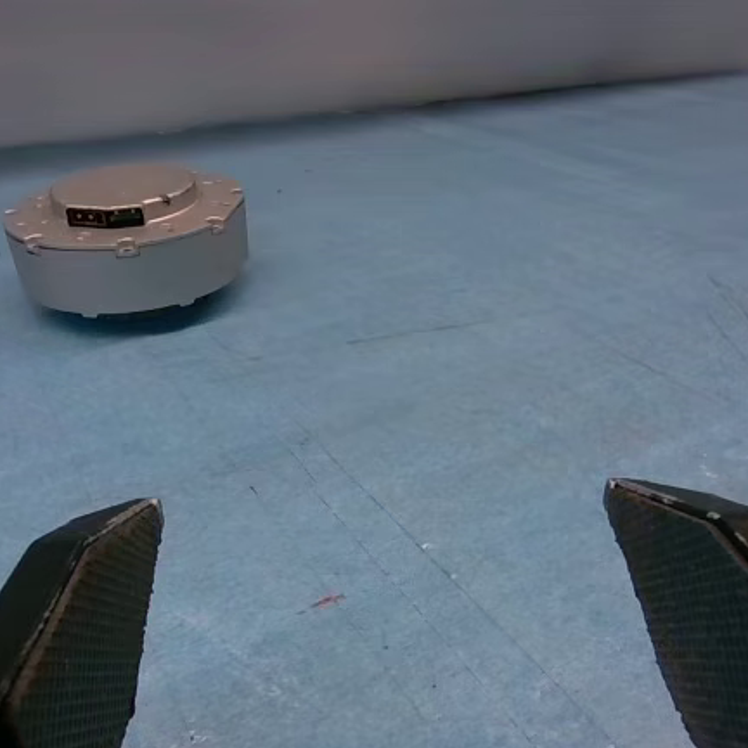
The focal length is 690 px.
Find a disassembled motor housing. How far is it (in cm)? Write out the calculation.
Location: (123, 238)
Opposite edges: (12, 255), (245, 221)
Size in the image = sqrt((245 - 12)^2 + (255 - 221)^2) = 235 px
Physical size: about 9.0 cm
Depth = focal length * physical size / size in the image = 690 * 9.0 / 235 = 26.4 cm
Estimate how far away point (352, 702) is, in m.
0.136
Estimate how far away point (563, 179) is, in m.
0.421
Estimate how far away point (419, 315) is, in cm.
27.1
